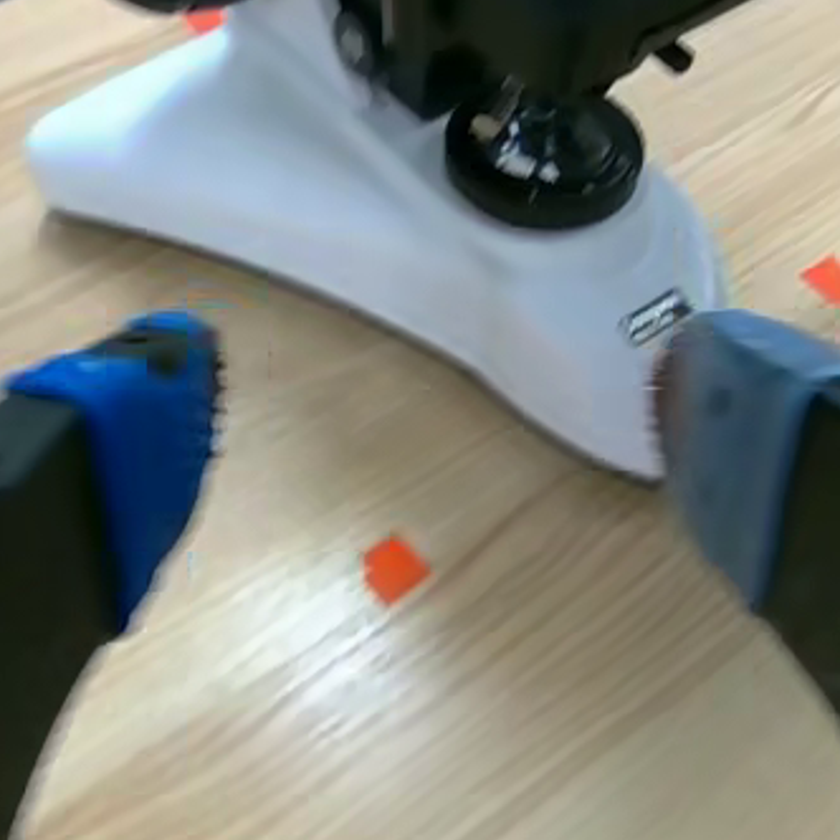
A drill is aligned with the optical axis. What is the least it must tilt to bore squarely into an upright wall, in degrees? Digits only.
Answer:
56
